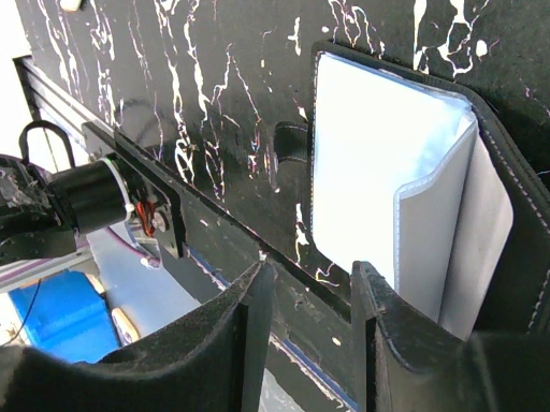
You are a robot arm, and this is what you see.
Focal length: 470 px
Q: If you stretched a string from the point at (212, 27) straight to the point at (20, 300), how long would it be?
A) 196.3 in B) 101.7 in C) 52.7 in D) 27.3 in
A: D
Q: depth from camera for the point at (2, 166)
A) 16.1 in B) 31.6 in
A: A
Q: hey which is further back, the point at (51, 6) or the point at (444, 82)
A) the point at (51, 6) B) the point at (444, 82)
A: A
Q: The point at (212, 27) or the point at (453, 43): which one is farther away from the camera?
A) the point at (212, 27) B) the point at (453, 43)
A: A
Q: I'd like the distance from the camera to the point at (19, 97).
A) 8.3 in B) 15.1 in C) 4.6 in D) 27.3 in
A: D
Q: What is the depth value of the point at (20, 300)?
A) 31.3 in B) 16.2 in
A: A
